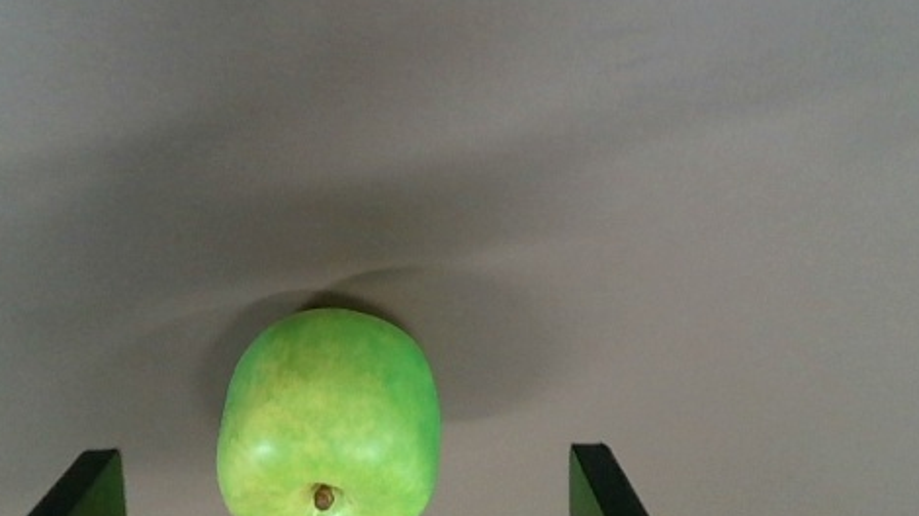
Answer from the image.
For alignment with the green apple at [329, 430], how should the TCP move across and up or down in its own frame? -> Move 0.010m to the left and 0.026m down.
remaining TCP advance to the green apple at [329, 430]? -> 0.070m from the fingertips.
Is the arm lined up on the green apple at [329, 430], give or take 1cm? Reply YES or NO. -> NO
